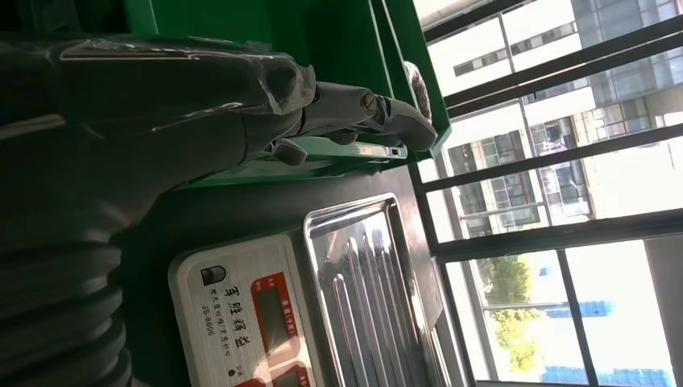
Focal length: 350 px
Comparing the point at (220, 358) and the point at (640, 294), the smaller distance from the camera belongs to the point at (220, 358).
Of the two, the point at (559, 96) and the point at (237, 251), the one nearest the camera is the point at (237, 251).
From the viewpoint of this photo, the point at (635, 278) is 2.5 m away.
The vector from the point at (559, 96) to the point at (237, 251) has a length of 3.0 m.
The estimated depth of the point at (581, 164) from the camera is 2.6 m.
